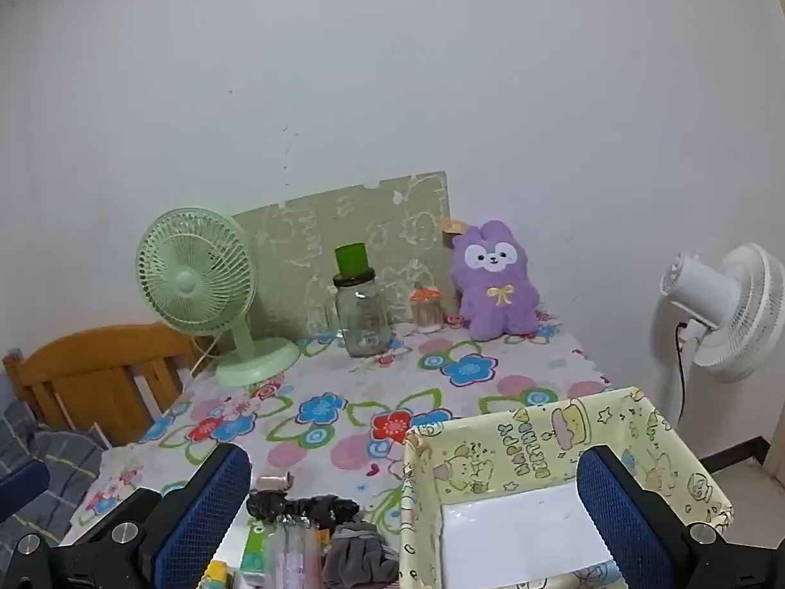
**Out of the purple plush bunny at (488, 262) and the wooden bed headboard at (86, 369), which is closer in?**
The nearer to the camera, of the purple plush bunny at (488, 262) and the wooden bed headboard at (86, 369), is the purple plush bunny.

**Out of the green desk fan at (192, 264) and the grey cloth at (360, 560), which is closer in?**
The nearer to the camera, of the green desk fan at (192, 264) and the grey cloth at (360, 560), is the grey cloth.

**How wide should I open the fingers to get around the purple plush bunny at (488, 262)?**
From the image, the width of the purple plush bunny at (488, 262) is estimated at 12.3 centimeters.

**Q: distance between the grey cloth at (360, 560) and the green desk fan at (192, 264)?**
The estimated distance from the green desk fan at (192, 264) to the grey cloth at (360, 560) is 47.9 centimeters.

